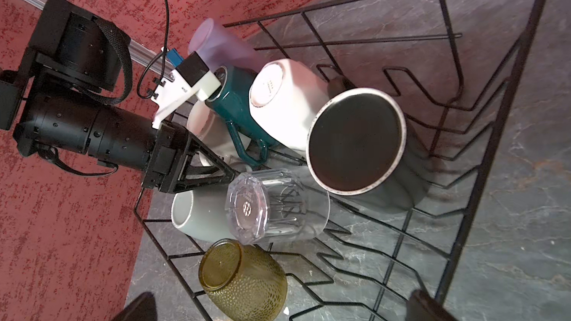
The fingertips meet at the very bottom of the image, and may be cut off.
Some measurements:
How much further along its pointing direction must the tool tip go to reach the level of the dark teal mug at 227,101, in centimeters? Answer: Approximately 25.0 cm.
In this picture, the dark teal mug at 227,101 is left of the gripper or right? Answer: Left for the dark teal mug at 227,101.
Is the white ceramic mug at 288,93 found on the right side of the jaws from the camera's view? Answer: yes
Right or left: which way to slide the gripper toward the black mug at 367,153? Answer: My answer: right.
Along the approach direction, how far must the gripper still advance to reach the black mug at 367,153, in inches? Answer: About 4.2 in.
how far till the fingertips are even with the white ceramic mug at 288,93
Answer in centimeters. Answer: It's 17.6 cm.
